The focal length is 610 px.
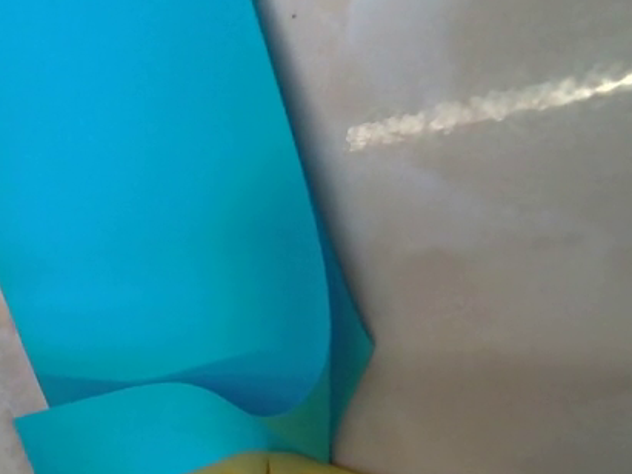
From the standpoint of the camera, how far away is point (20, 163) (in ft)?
0.362

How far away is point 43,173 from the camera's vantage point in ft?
0.349

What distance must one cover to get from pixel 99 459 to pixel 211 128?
0.084 m

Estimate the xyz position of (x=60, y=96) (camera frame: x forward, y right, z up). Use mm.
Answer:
(97, -42, 23)

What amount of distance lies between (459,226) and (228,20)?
3.7 centimetres

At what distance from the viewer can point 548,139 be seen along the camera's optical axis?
56 mm

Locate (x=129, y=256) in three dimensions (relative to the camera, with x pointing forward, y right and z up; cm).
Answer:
(9.8, -3.1, -0.3)

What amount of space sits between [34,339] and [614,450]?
11.4 centimetres

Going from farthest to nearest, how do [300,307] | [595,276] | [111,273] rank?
[111,273], [300,307], [595,276]

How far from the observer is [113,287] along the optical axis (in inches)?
4.10

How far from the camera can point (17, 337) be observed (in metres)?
0.135

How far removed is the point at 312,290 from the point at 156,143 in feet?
0.105

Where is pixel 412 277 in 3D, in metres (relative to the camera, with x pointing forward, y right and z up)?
(0.068, 0.011, -0.005)

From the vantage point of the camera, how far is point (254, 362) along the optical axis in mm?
88

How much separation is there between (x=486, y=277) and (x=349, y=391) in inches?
1.01

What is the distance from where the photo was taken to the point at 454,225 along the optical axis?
6.3 centimetres

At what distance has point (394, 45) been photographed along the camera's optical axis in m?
0.062

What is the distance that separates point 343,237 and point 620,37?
3.4cm

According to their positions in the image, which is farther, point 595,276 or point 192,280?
point 192,280

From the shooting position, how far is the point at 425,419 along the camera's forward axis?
72 millimetres

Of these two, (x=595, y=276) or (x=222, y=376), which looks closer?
(x=595, y=276)

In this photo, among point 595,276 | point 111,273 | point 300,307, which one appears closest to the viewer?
point 595,276

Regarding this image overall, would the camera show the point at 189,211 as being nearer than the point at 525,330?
No
